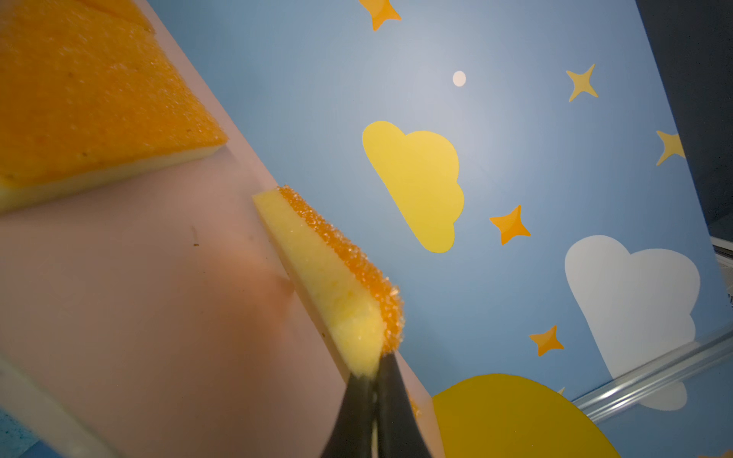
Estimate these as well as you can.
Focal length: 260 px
From this vantage point, how far off is pixel <160, 97> (mm)? Leave out the unit.
125
What's the 3D distance pixel <592, 336> to pixel <117, 338> (mm)? Leave out the unit.
736
Say whether pixel <528, 79> is located less than 800 mm from the camera that shot this.
yes
Estimate, in the real 3D scene, the distance from pixel <336, 55> to pixel <528, 79>. (in mm) Leave out the unit.
305
Looking at this photo, what's the depth of pixel <238, 242> (mm)? Leave out the unit.
155
Find the distance between pixel <160, 97> and pixel <144, 89>. (in mm) Leave out the unit.
7
